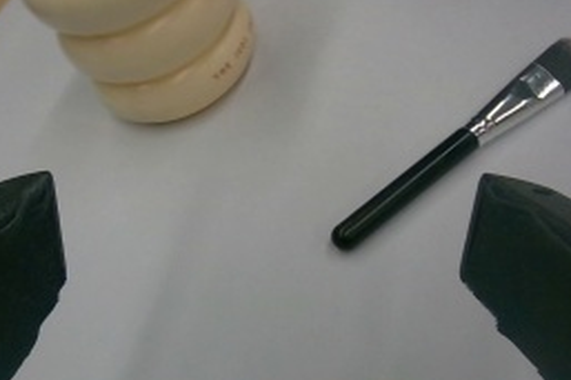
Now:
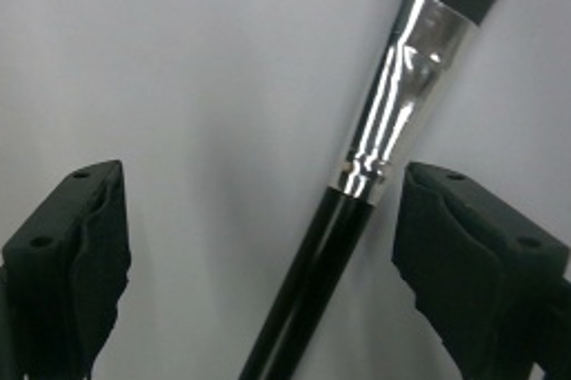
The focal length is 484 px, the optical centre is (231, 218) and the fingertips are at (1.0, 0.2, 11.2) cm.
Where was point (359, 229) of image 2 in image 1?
[463, 156]
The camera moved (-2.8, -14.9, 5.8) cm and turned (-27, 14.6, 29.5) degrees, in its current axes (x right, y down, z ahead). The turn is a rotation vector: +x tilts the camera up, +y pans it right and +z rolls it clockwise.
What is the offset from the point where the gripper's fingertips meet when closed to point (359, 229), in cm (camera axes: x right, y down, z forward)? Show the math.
Same point in image 1: (463, 156)
Lens distortion: small
Corrected for the turn = (463, 156) rotated by (27, -14.6, -29.5) degrees = (233, -188)
Disparity in y = -188 - 229 = -417 px
Pixels from centre = -188 - 218 = -406 px
Depth = (focal length * move down - pixels from centre * move ahead) / disparity = (484 * (-14.9) - (-406) * 5.8) / (-417) = (-7211.6 - (-2354.8)) / (-417) = -4856.8 / (-417) = 11.6 cm
Right of the camera = (x - centre x) * depth / focal length = (359 - 231) * 11.6 / 484 = 3.1 cm
Down from the camera = (y - centre y) * depth / focal length = (229 - 218) * 11.6 / 484 = 0.3 cm
From the fingertips = (right, down, depth) - fingertips = (3.1, 0.3, 11.6) - (1.0, 0.2, 11.2) = (2.1, 0.1, 0.4) cm
Between the fingers? maybe
